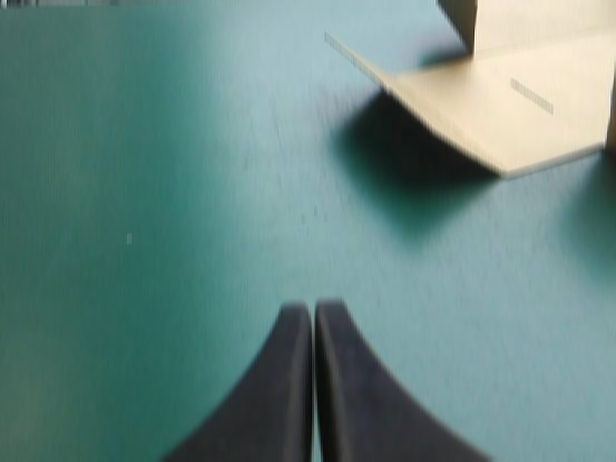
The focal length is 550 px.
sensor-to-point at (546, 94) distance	54.1 cm
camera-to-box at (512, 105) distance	52.6 cm
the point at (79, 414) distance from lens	29.0 cm
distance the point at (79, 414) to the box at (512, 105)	44.7 cm
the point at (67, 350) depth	31.8 cm
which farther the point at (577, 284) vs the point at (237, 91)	The point at (237, 91)
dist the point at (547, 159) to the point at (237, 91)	29.0 cm
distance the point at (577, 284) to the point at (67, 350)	31.4 cm
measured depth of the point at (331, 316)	10.9 cm
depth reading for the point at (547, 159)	46.2 cm
